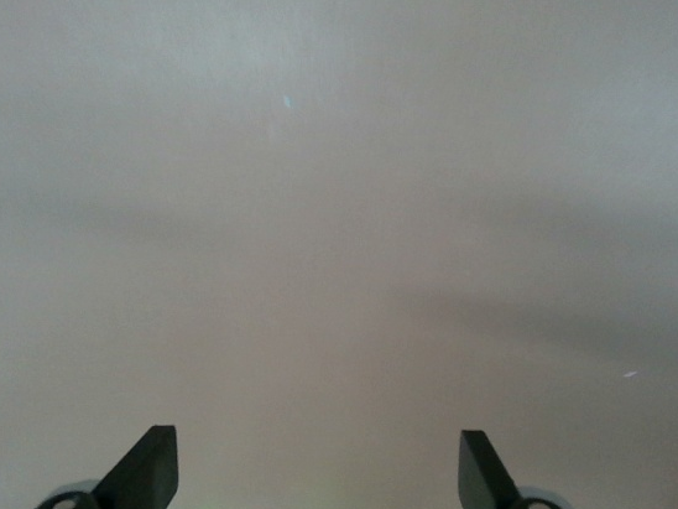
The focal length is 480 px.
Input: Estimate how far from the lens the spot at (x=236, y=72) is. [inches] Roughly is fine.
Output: Maybe 18 in.
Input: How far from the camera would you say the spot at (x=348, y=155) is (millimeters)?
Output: I'd say 458 mm.
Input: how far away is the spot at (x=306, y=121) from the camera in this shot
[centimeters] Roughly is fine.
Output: Roughly 45 cm from the viewpoint.
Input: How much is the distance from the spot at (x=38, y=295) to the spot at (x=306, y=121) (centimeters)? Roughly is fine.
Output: Looks like 36 cm.
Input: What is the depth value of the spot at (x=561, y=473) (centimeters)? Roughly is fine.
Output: It's about 52 cm away.
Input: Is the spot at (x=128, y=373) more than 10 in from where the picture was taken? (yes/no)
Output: yes
